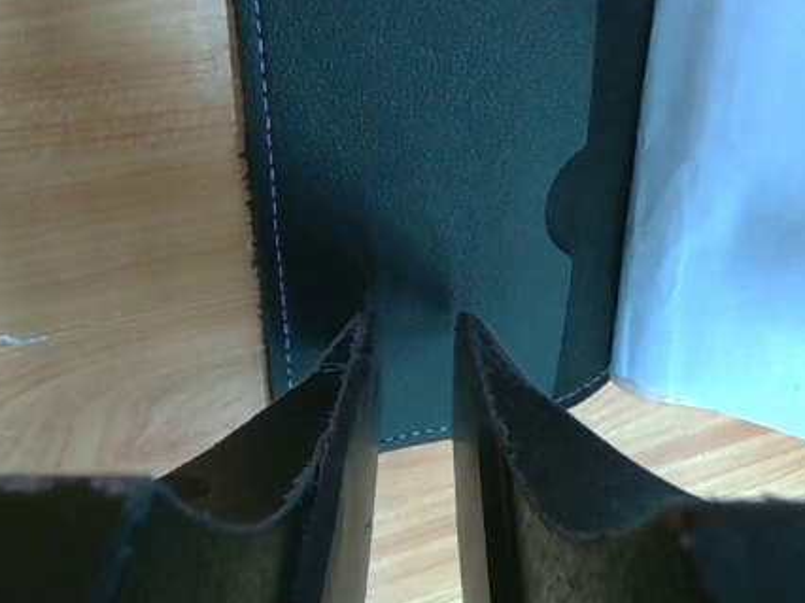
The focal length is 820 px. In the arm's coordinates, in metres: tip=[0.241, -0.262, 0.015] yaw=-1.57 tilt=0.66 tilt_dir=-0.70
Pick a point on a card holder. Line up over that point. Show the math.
Card holder: pixel (445, 17)
Going straight down, the gripper lands at: (403, 316)
Gap right in the image ≈ 0.006 m
Gap up in the image ≈ 0.055 m
Image right, in the arm's axes = (cos(yaw), sin(yaw)) = (cos(-1.57), sin(-1.57)) = (0.001, -1.000)
Image up, in the arm's axes = (-sin(yaw), cos(yaw)) = (1.000, 0.001)
Move = gap right * image right + gap up * image up = 0.006 * (0.001, -1.000) + 0.055 * (1.000, 0.001) = (0.055, -0.006) m
Goal = tip + move = (0.241, -0.262) + (0.055, -0.006) = (0.296, -0.268) m
Length of the move = sqrt(0.055^2 + (-0.006)^2) = 0.055 m
Lined up to begin with (within 0.02 m)? 0.055 >= 0.02, so no
